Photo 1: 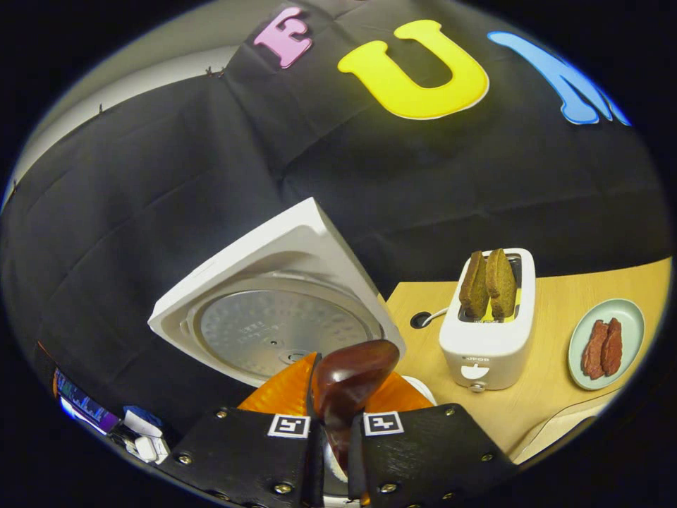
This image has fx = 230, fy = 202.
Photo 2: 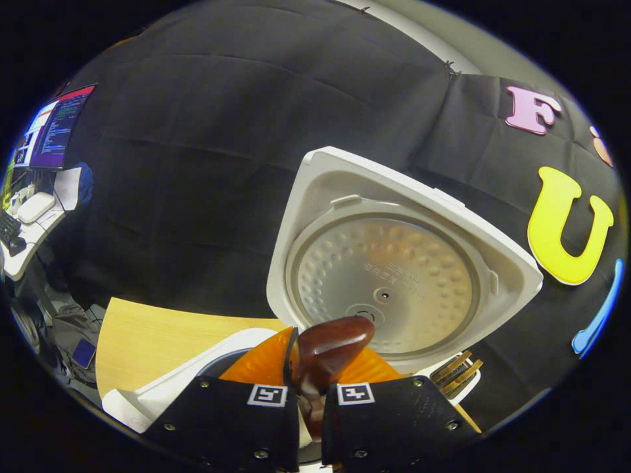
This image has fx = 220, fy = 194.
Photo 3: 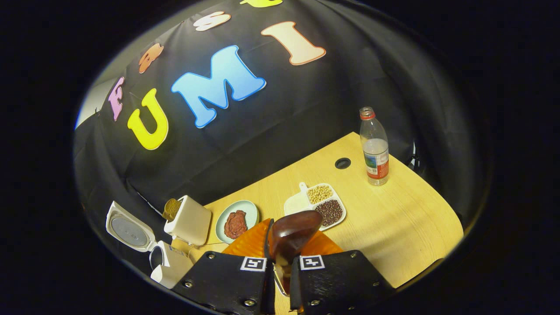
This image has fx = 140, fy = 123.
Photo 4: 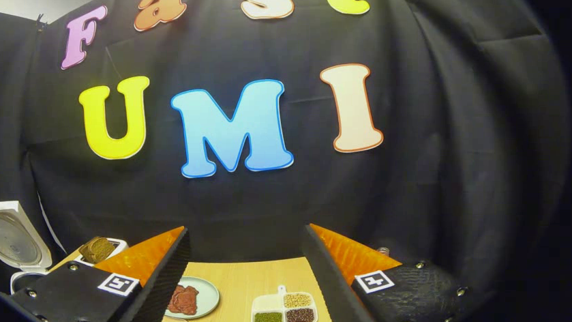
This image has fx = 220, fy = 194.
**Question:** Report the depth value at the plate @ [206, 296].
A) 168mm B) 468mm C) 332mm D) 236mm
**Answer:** B

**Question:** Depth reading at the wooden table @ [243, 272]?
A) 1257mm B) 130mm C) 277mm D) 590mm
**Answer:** D

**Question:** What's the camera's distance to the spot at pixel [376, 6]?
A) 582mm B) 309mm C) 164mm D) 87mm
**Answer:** A

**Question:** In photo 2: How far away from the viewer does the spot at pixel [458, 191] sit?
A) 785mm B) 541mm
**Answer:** B

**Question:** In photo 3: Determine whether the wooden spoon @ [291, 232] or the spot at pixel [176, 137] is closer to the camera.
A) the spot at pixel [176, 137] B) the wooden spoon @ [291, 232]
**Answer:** B

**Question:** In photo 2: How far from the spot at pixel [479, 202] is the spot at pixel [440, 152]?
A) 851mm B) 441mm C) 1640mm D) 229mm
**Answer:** D

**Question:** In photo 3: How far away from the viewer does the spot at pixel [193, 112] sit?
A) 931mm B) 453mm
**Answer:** B

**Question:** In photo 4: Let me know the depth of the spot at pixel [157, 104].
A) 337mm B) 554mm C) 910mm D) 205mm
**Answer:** B

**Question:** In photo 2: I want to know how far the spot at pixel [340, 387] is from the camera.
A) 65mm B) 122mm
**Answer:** A

